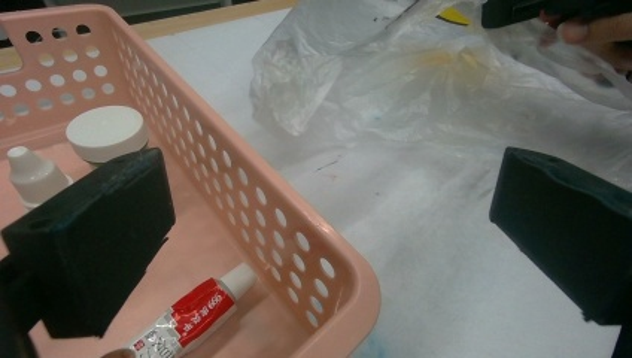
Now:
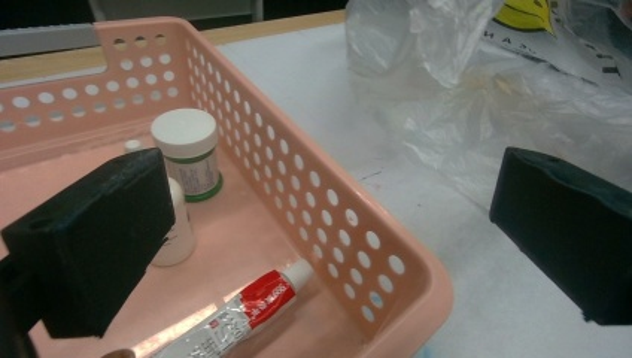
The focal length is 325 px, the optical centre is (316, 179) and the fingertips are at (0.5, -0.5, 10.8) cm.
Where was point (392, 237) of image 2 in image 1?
[319, 240]
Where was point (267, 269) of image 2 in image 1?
[205, 276]
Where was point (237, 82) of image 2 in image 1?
[164, 75]
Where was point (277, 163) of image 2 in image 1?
[210, 161]
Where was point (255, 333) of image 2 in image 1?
[189, 350]
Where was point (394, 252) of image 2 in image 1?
[322, 255]
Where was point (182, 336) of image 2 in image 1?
out of view
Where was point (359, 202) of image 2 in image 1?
[285, 201]
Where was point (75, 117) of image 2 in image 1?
out of view
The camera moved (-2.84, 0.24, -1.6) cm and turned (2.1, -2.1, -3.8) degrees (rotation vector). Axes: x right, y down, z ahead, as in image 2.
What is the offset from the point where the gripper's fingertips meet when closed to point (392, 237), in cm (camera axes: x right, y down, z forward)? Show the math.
Same point in image 1: (319, 240)
Lens distortion: small
Corrected for the turn = (319, 240) rotated by (-2.1, 2.1, 3.8) degrees = (327, 253)
Parallax in x = 327 − 392 = -65 px
Pixels from centre = 327 − 316 = 11 px
Depth = (focal length × move right − pixels from centre × move ahead) / parallax = (325 × (-2.84) − 11 × (-1.6)) / (-65) = (-923 − (-17.6)) / (-65) = -905.4 / (-65) = 13.9 cm
Right of the camera = (x − centre x) × depth / focal length = (392 − 316) × 13.9 / 325 = 3.3 cm
Down from the camera = (y − centre y) × depth / focal length = (237 − 179) × 13.9 / 325 = 2.5 cm
From the fingertips = (right, down, depth) − fingertips = (3.3, 2.5, 13.9) − (0.5, -0.5, 10.8) = (2.8, 3.0, 3.1) cm
Between the fingers? no
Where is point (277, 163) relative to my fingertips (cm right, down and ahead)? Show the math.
Same point in image 1: (210, 161)
Lens distortion: small
Corrected for the turn = (210, 161) rotated by (-2.1, 2.1, 3.8) degrees = (224, 167)
Parallax in x = 224 − 277 = -53 px
Pixels from centre = 224 − 316 = -92 px
Depth = (focal length × move right − pixels from centre × move ahead) / parallax = (325 × (-2.84) − (-92) × (-1.6)) / (-53) = (-923 − 147.2) / (-53) = -1070.2 / (-53) = 20.2 cm
Right of the camera = (x − centre x) × depth / focal length = (277 − 316) × 20.2 / 325 = -2.4 cm
Down from the camera = (y − centre y) × depth / focal length = (163 − 179) × 20.2 / 325 = -1.0 cm
From the fingertips = (right, down, depth) − fingertips = (-2.4, -1.0, 20.2) − (0.5, -0.5, 10.8) = (-2.9, -0.5, 9.4) cm
Between the fingers? no
